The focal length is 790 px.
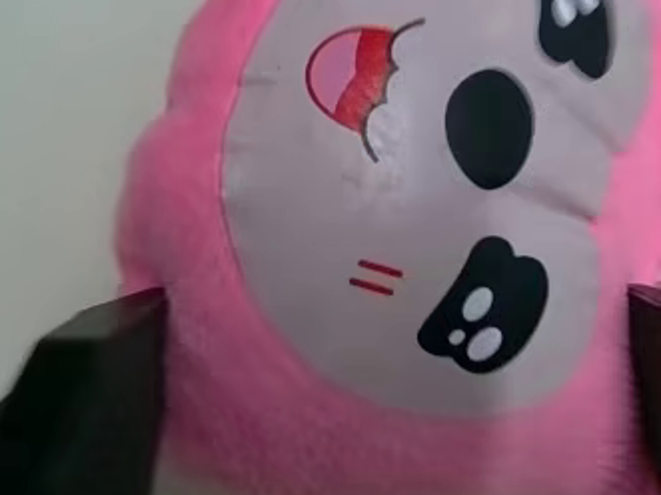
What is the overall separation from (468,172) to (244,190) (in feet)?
0.08

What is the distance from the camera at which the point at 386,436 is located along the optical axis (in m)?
0.09

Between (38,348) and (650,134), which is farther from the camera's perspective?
(650,134)

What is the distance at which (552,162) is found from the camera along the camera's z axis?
0.304 feet

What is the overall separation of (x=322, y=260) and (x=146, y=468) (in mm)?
29

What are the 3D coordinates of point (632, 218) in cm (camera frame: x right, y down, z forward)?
(3.8, -0.4, 9.8)

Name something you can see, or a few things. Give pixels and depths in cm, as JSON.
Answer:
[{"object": "pink plush toy", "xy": [422, 166], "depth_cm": 8.8}]

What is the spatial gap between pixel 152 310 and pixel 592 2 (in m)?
0.07

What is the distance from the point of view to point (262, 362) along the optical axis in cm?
8.7

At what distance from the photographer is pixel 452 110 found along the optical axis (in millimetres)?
90

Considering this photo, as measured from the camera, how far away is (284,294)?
0.09 m

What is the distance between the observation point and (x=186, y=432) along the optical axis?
0.09 meters

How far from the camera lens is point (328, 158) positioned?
0.09 meters

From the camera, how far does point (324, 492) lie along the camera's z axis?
0.09 meters

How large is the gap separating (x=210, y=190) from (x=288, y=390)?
0.96 inches

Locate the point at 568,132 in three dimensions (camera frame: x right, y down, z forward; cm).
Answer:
(2.9, -1.4, 9.4)
